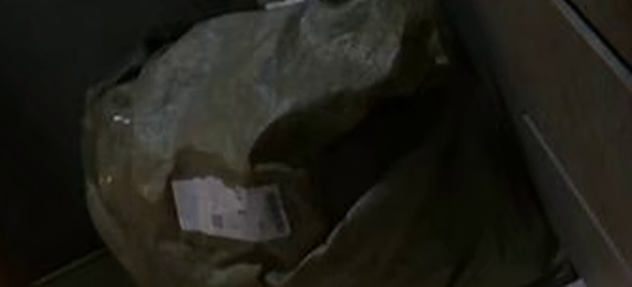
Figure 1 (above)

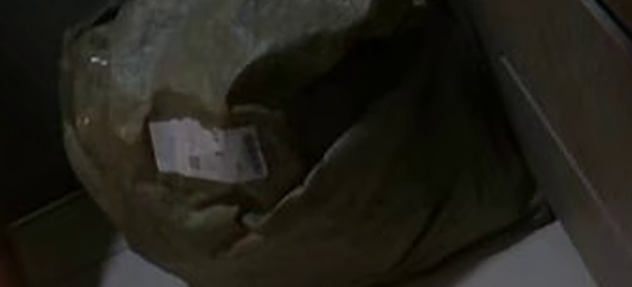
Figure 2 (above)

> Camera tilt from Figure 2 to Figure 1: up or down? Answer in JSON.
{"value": "up"}
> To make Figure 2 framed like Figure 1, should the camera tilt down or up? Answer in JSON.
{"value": "up"}
